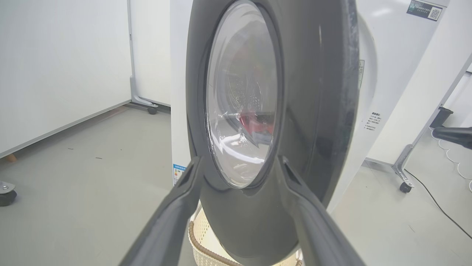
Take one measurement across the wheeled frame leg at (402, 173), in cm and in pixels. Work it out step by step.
True span ≈ 24.1 cm
Endpoints: (402, 151), (403, 191)
Apparent span = sqrt((403 - 402)^2 + (191 - 151)^2) = 40 px
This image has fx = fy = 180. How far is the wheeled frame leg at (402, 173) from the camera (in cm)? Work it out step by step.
Depth = focal length * true span / apparent span = 180 * 24.1 / 40 = 108.5 cm
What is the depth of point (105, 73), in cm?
99.3
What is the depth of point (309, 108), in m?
0.114
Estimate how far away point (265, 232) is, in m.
0.167
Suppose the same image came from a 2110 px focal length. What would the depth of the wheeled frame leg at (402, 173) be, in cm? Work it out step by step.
Depth = focal length * true span / apparent span = 2110 * 24.1 / 40 = 1271.3 cm
